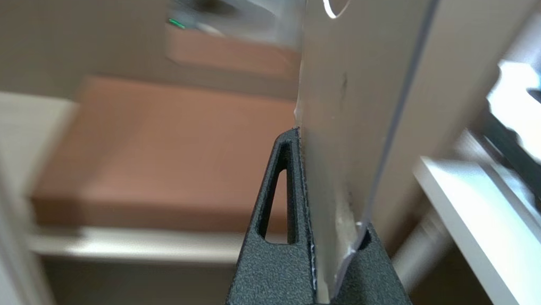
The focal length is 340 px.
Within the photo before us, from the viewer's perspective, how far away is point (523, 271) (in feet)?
1.435

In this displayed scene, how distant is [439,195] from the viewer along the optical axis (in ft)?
1.770

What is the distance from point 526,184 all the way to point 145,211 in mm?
661

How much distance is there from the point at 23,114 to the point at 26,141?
10.4cm

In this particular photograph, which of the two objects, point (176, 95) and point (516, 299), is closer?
point (516, 299)

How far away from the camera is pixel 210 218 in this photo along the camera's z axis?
2.291 feet

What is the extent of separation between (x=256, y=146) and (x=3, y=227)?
0.526 metres

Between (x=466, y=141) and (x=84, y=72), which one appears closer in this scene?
(x=466, y=141)

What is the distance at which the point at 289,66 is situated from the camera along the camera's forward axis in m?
1.006

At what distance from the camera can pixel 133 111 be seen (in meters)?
0.840

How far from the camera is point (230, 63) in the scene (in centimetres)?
96.8

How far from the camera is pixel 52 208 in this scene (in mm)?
627

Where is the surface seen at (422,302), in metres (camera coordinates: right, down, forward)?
(0.549, 0.539, 1.219)

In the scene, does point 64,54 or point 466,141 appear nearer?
point 466,141

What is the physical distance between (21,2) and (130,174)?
0.499m

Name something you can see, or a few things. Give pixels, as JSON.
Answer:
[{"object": "sign", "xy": [347, 110]}]

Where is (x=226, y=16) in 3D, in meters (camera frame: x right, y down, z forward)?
(-0.115, -0.352, 0.897)

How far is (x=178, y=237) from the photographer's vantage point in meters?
0.707
